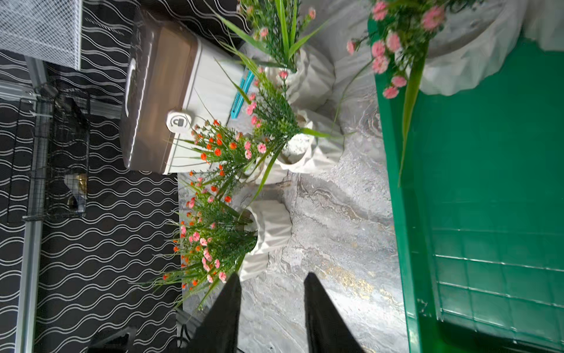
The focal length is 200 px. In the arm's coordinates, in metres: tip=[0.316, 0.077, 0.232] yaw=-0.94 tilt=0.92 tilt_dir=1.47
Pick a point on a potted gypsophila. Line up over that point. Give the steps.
Potted gypsophila: at (275, 18)
Where the gripper would land: (396, 230)
Gap right in the image ≈ -0.084 m
Gap up in the image ≈ 0.237 m
Image right, in the arm's axes = (cos(yaw), sin(yaw)) = (cos(-0.94), sin(-0.94)) = (0.590, -0.808)
Image up, in the arm's axes = (-sin(yaw), cos(yaw)) = (0.808, 0.590)
Move = gap right * image right + gap up * image up = -0.084 * (0.590, -0.808) + 0.237 * (0.808, 0.590) = (0.142, 0.208) m
Target = tip + move = (0.316, 0.077) + (0.142, 0.208) = (0.458, 0.285) m
Length of the move = sqrt(0.142^2 + 0.208^2) = 0.252 m
Lined up before moving (within 0.02 m)? 0.252 >= 0.02, so no
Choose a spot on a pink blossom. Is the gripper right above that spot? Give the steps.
Pink blossom: at (433, 17)
Where the gripper would land: (396, 230)
Gap right in the image ≈ 0.061 m
Gap up in the image ≈ 0.138 m
Image right, in the arm's axes = (cos(yaw), sin(yaw)) = (cos(-0.94), sin(-0.94)) = (0.590, -0.808)
Image up, in the arm's axes = (-sin(yaw), cos(yaw)) = (0.808, 0.590)
Move = gap right * image right + gap up * image up = 0.061 * (0.590, -0.808) + 0.138 * (0.808, 0.590) = (0.147, 0.032) m
Target = tip + move = (0.316, 0.077) + (0.147, 0.032) = (0.463, 0.109) m
Length of the move = sqrt(0.147^2 + 0.032^2) = 0.150 m
Lined up (within 0.02 m)? 0.150 >= 0.02, so no
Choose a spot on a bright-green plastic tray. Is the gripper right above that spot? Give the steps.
Bright-green plastic tray: at (478, 199)
Where the gripper would land: (396, 230)
Gap right in the image ≈ 0.076 m
Gap up in the image ≈ 0.038 m
Image right, in the arm's axes = (cos(yaw), sin(yaw)) = (cos(-0.94), sin(-0.94)) = (0.590, -0.808)
Image up, in the arm's axes = (-sin(yaw), cos(yaw)) = (0.808, 0.590)
Move = gap right * image right + gap up * image up = 0.076 * (0.590, -0.808) + 0.038 * (0.808, 0.590) = (0.076, -0.039) m
Target = tip + move = (0.316, 0.077) + (0.076, -0.039) = (0.392, 0.038) m
Length of the move = sqrt(0.076^2 + (-0.039)^2) = 0.085 m
Lined up (within 0.02 m)? 0.085 >= 0.02, so no
